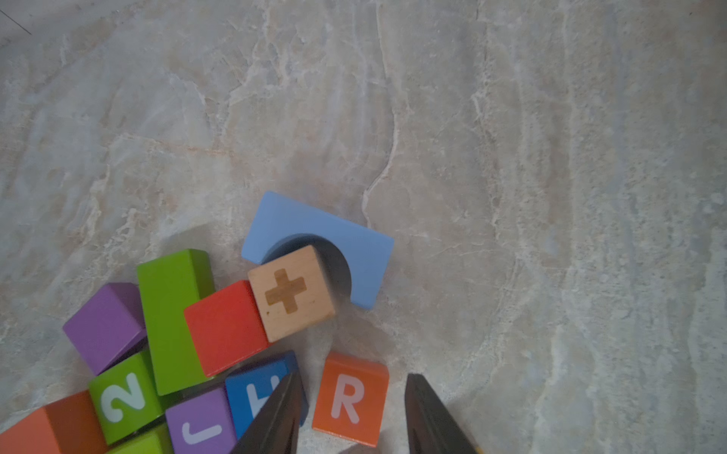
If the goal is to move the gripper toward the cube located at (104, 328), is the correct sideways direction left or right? left
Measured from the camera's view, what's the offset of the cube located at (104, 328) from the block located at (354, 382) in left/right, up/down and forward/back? left 12 centimeters, up 2 centimeters, forward 1 centimeter
